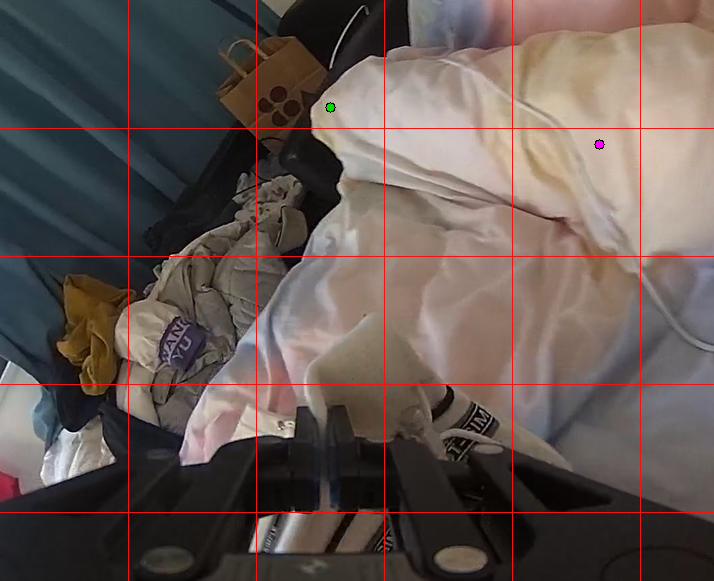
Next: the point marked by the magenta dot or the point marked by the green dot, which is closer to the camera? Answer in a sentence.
The point marked by the magenta dot is the nearer one.
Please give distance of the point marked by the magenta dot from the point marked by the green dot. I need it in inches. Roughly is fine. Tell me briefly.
About 16 inches.
